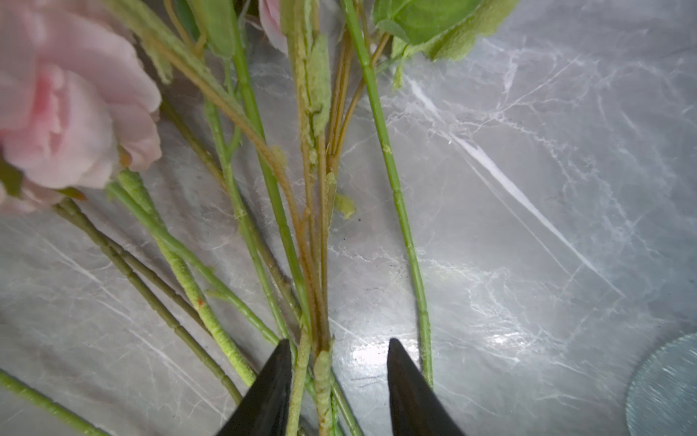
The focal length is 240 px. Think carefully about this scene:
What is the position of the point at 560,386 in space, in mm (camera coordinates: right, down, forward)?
(137, 100, 150)

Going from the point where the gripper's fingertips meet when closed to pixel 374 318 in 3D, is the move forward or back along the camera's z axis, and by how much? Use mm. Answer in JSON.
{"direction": "forward", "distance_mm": 52}

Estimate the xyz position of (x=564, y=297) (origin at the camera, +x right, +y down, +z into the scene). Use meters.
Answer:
(0.132, 0.046, 0.143)

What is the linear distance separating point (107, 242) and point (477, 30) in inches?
8.69

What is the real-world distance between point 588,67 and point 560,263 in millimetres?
99

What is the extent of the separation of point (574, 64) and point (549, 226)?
8.0 centimetres

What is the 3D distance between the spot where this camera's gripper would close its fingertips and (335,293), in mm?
51

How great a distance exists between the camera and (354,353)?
150 millimetres

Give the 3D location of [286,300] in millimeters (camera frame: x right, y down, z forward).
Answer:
(-31, 48, 144)

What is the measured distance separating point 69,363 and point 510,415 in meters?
0.28

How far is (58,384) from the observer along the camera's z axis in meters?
0.16

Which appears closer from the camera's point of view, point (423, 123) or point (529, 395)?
point (423, 123)

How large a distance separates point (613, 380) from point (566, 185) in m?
0.12

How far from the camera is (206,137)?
133 millimetres

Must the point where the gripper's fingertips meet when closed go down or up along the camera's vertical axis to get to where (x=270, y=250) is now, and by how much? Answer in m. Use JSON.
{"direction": "up", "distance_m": 0.031}

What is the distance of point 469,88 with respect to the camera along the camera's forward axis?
5.08 inches

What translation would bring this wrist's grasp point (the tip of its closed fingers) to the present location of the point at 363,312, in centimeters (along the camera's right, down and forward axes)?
(1.5, 0.5, 5.2)

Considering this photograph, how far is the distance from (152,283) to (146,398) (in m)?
0.07

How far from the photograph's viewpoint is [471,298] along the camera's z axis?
144 mm

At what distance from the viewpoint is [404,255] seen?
0.14 metres

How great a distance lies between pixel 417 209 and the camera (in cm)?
13.8

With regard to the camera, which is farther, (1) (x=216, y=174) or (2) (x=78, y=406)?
(2) (x=78, y=406)

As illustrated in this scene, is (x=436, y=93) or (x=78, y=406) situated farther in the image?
(x=78, y=406)

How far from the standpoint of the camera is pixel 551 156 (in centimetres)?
13.3

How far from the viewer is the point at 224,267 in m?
0.14
